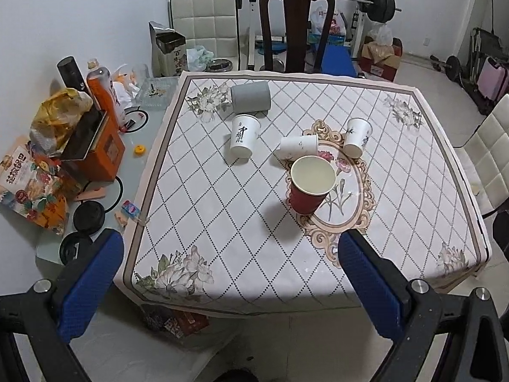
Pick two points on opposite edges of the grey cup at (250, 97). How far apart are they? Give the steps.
Actual size ≈ 10.8 cm
Edges: (231, 100), (270, 95)
Size in the image = √((270 − 231)² + (100 − 95)²) = 39 px
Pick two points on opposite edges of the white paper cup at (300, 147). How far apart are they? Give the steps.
Actual size ≈ 9.7 cm
Edges: (276, 149), (317, 147)
Size in the image = √((317 − 276)² + (149 − 147)²) = 41 px
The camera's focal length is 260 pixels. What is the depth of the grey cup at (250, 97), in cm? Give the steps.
Depth = focal length × actual size / size in the image = 260 × 10.8 / 39 = 72.0 cm
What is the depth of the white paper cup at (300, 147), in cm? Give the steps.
Depth = focal length × actual size / size in the image = 260 × 9.7 / 41 = 61.5 cm
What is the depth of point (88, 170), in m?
0.592
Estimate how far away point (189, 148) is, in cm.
67.9
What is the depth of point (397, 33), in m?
2.186
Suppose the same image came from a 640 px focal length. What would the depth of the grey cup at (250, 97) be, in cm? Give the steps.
Depth = focal length × actual size / size in the image = 640 × 10.8 / 39 = 177.2 cm
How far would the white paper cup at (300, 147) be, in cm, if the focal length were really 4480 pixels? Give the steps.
Depth = focal length × actual size / size in the image = 4480 × 9.7 / 41 = 1059.9 cm
